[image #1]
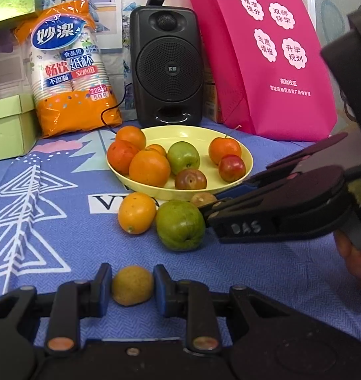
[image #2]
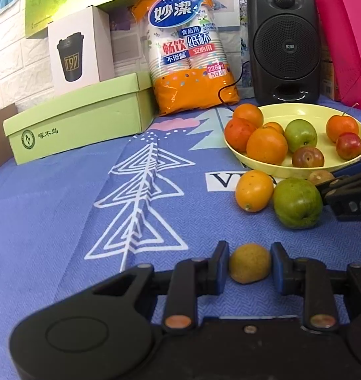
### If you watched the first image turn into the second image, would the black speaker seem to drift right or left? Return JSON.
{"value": "right"}

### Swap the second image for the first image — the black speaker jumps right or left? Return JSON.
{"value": "left"}

